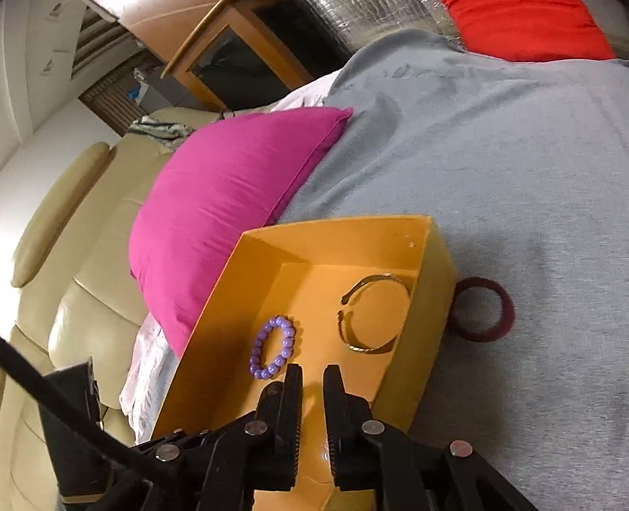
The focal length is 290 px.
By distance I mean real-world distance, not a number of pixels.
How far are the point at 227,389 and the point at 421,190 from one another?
0.28 meters

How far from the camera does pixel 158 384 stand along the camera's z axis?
0.36 meters

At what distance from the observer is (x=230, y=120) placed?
43.2 centimetres

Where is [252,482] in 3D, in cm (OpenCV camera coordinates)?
(-1.6, 5.9, 5.6)

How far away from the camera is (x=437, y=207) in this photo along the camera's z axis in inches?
9.65

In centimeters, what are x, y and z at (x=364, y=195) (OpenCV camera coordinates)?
(5.7, -6.9, 31.8)

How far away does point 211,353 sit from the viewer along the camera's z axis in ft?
0.84

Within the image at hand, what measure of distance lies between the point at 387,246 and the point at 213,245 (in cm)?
20.3

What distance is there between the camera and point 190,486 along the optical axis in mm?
52

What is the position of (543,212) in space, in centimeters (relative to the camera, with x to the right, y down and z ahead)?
(18.0, -4.1, 17.1)

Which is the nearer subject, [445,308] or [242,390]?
[445,308]

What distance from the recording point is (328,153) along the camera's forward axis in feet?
1.23

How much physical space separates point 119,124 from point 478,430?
478.3 cm

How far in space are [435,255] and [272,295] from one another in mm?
191

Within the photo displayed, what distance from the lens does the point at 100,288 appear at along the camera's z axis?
507 millimetres

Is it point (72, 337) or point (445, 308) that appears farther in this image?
point (72, 337)

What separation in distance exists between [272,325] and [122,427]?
562 mm

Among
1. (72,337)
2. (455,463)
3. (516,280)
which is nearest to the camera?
(455,463)

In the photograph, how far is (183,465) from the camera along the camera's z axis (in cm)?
5.4

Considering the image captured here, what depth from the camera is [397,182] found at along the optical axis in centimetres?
30.0

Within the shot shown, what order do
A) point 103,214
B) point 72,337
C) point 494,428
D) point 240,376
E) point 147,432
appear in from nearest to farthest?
point 494,428, point 240,376, point 147,432, point 72,337, point 103,214

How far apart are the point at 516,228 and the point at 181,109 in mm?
1070

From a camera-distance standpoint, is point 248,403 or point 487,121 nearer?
point 248,403
